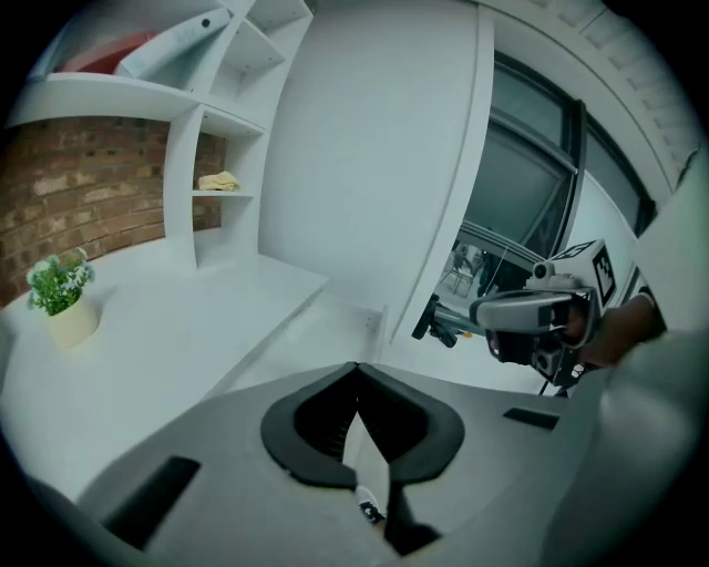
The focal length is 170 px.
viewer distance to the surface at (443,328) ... 100.9 centimetres
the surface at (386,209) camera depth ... 76.9 centimetres
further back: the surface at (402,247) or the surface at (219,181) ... the surface at (402,247)
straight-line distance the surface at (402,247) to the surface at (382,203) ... 23.9 centimetres
